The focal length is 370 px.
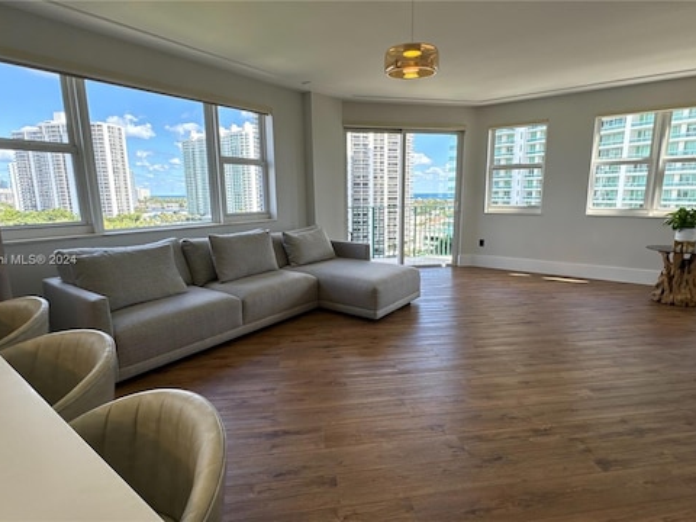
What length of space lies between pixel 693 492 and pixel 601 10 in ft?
9.69

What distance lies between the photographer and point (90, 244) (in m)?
3.09

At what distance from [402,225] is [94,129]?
154 inches

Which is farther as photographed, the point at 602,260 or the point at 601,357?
the point at 602,260

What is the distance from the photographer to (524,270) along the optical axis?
548cm

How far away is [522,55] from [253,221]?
10.7ft

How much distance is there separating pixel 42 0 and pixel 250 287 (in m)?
2.36

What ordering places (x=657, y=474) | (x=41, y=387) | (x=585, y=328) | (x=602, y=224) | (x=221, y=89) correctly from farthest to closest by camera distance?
(x=602, y=224), (x=221, y=89), (x=585, y=328), (x=657, y=474), (x=41, y=387)

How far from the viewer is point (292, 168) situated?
15.5ft

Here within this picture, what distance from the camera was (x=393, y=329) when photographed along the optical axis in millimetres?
3254

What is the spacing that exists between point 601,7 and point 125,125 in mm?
3810

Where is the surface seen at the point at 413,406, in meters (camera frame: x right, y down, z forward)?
(0.38, 0.83, 2.12)

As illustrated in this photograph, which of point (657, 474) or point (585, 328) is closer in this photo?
point (657, 474)

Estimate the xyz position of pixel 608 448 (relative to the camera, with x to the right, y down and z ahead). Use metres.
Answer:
(1.25, 0.90, 1.75)

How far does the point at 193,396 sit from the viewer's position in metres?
0.85

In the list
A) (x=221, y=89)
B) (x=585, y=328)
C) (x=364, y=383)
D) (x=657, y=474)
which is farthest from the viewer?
(x=221, y=89)

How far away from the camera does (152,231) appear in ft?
11.5

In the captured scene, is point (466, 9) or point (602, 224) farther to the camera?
point (602, 224)

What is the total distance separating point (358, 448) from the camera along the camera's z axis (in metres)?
1.79

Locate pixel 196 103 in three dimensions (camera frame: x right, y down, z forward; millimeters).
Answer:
(-1528, -1589, 3773)

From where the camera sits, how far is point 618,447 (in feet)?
5.78

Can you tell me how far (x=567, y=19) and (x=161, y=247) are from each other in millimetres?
3557

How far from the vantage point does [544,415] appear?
6.61 feet
